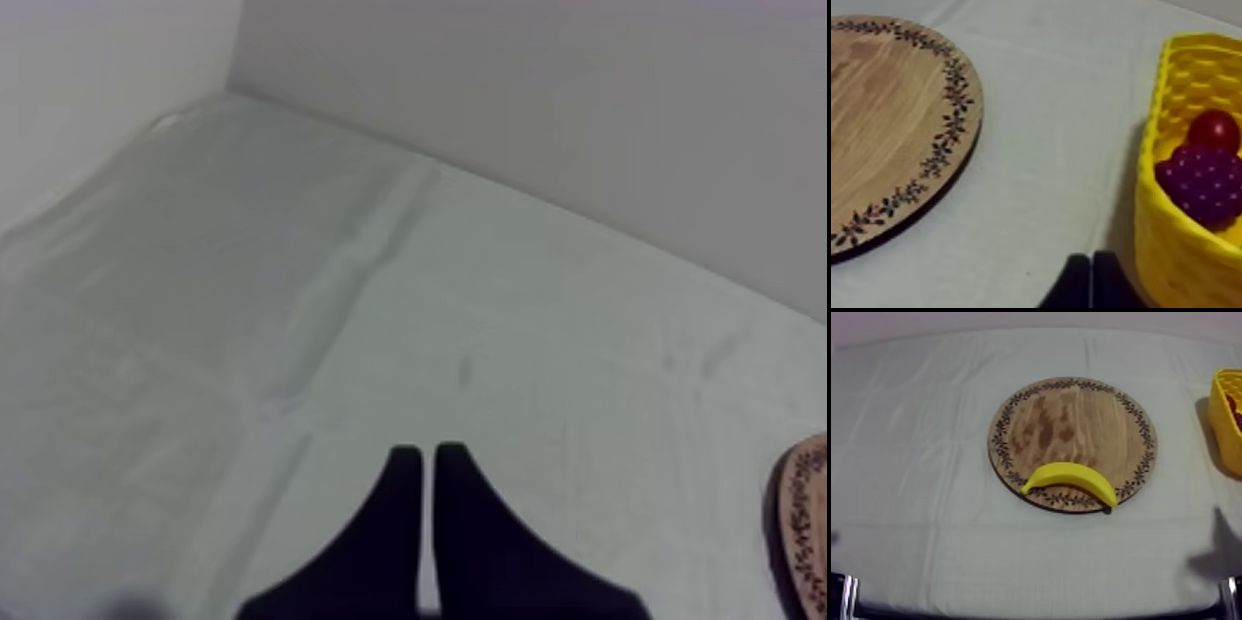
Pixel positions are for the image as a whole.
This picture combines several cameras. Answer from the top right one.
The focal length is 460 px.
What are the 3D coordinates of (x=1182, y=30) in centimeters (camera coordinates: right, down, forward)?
(17.8, -15.6, 53.8)

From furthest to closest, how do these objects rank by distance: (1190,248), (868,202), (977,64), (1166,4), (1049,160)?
(1166,4) → (977,64) → (1049,160) → (868,202) → (1190,248)

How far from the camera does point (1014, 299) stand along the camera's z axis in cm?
27.8

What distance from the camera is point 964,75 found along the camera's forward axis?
0.404m

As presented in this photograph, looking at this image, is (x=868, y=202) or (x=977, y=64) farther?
(x=977, y=64)

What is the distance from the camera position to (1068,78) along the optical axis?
0.439m

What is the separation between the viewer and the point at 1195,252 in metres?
0.208

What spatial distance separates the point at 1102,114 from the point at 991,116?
9.9 cm

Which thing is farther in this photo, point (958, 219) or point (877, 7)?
point (877, 7)

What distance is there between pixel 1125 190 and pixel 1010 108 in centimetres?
12.4

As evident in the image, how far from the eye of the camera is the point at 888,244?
0.967ft

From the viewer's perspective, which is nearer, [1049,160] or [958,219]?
[958,219]

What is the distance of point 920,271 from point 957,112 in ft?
0.461

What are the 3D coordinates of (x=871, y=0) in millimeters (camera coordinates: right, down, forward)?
(-203, -183, 510)

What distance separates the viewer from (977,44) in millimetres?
462

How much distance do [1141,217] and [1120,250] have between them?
2.90 inches

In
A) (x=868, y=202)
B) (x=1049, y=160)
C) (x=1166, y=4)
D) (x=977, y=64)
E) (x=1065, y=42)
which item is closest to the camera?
(x=868, y=202)

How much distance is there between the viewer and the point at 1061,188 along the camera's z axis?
34.3 cm

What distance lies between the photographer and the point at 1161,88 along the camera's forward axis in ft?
0.895

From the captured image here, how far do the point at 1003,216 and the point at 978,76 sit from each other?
0.141m

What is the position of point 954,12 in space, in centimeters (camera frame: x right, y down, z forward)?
(-9.6, -16.0, 50.3)

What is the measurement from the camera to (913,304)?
26.7 cm

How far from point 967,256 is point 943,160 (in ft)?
0.250
